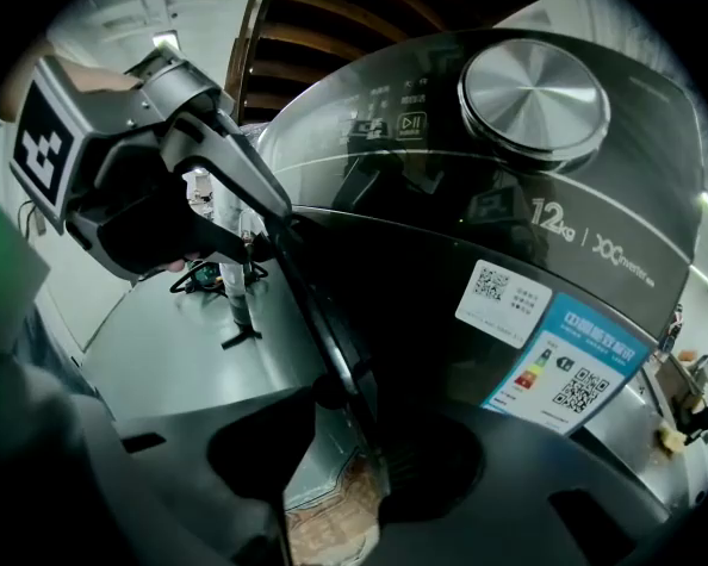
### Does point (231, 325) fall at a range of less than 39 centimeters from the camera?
no

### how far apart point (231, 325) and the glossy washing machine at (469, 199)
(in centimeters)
122.5

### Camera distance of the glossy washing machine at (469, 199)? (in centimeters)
7.3

